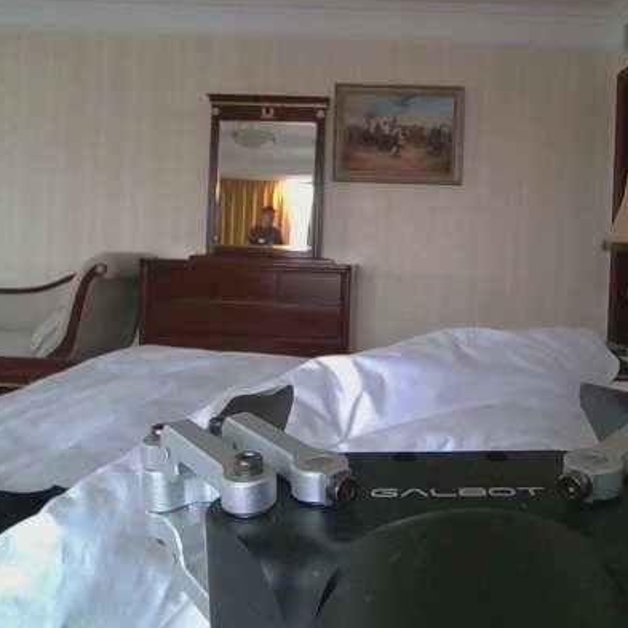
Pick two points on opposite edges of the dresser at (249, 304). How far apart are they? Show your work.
Actual span ≈ 115.2 cm
Edges: (140, 300), (349, 309)
Span in pixels = √((349 − 140)² + (309 − 300)²) = 209 px
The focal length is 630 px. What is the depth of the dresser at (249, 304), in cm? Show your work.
Depth = focal length × actual span ÷ span in pixels = 630 × 115.2 ÷ 209 = 347.3 cm
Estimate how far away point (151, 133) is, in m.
3.903
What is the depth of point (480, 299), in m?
3.883
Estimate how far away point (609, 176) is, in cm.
388.2
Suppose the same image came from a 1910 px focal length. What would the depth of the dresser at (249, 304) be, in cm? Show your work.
Depth = focal length × actual span ÷ span in pixels = 1910 × 115.2 ÷ 209 = 1052.8 cm
